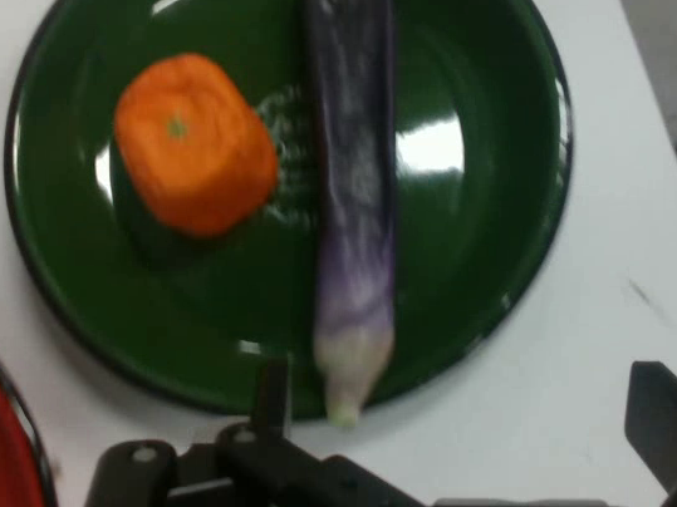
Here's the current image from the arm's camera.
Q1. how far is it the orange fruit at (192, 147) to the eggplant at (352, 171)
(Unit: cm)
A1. 6.0

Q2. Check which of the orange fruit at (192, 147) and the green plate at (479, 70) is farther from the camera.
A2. green plate

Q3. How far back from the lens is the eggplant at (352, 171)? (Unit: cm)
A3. 28.7

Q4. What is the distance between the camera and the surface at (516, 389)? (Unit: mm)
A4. 305

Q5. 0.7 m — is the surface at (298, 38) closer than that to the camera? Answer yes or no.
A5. Yes.

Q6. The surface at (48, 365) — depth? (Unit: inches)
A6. 12.1

